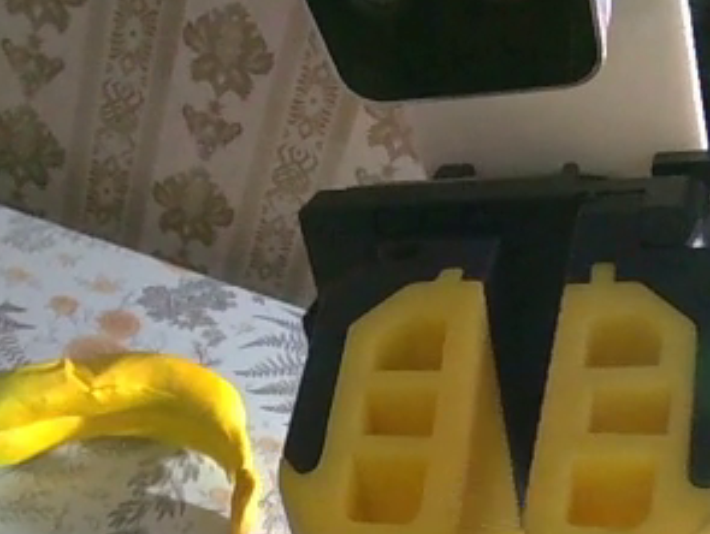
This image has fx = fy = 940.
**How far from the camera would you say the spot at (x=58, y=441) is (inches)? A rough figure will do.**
22 in.

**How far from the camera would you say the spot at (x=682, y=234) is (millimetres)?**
Maybe 136 mm.

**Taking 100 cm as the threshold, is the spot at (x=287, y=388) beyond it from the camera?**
no

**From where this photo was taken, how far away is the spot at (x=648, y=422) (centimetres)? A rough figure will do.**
Around 12 cm.

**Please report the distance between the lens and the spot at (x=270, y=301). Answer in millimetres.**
About 752 mm from the camera.

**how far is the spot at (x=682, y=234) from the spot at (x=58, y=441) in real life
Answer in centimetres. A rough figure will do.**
About 48 cm.

